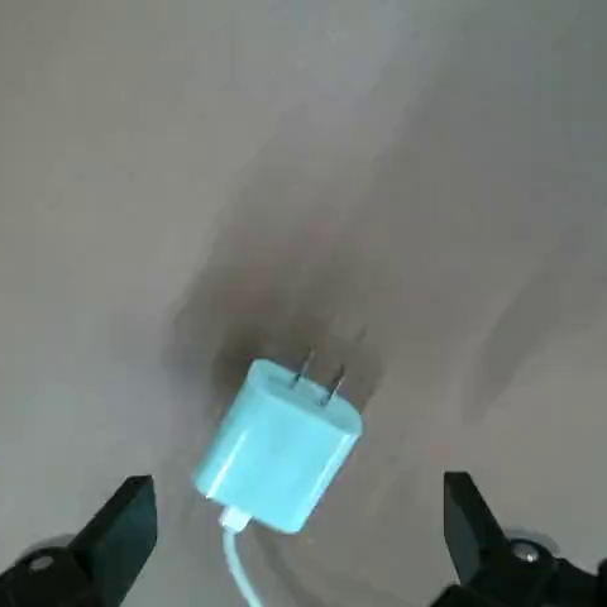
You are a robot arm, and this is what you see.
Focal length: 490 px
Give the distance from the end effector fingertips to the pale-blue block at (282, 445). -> about 1.2 cm
